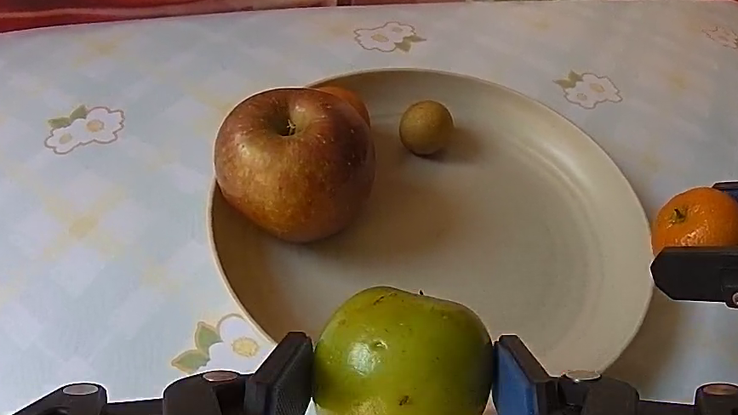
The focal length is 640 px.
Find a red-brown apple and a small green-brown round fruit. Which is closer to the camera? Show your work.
Red-brown apple: pixel (293, 164), depth ~ 23.9 cm
Small green-brown round fruit: pixel (426, 126), depth ~ 31.4 cm
Comparison: 23.9 < 31.4
Closer: red-brown apple
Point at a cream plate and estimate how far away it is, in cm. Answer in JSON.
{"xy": [497, 243], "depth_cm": 29.3}
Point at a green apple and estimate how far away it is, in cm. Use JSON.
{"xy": [401, 379], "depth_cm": 13.3}
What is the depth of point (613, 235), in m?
0.29
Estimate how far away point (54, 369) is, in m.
0.22
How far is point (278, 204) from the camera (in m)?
0.24
